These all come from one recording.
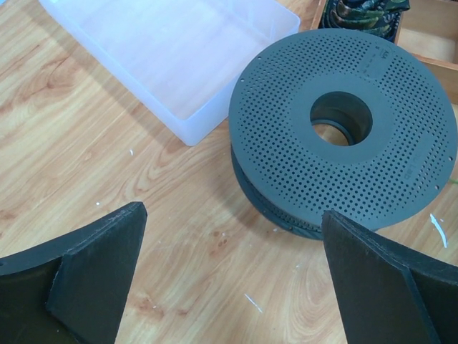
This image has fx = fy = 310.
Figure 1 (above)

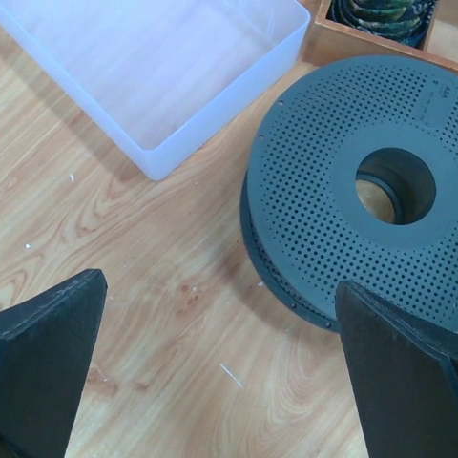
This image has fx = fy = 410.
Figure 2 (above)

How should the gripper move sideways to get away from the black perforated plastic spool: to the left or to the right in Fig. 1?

left

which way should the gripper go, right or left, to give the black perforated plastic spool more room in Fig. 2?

left

